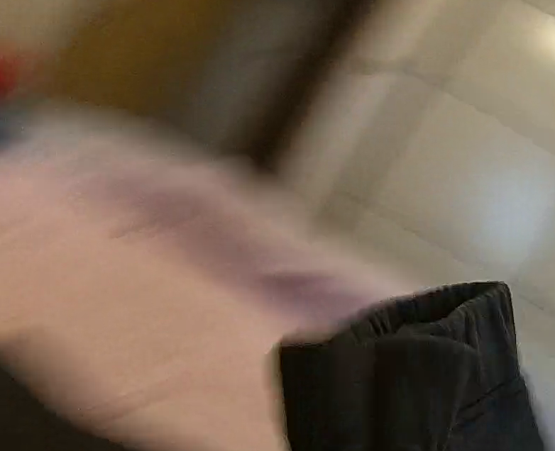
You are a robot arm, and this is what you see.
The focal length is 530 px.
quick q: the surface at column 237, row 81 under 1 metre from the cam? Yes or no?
No

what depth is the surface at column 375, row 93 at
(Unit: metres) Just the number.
2.18

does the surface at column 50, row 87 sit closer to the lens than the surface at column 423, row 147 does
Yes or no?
Yes

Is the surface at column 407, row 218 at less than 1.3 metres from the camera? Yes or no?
No

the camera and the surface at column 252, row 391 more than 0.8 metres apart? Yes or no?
No

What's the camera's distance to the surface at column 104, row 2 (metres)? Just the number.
1.78

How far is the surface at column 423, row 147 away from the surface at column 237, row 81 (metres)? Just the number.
0.95

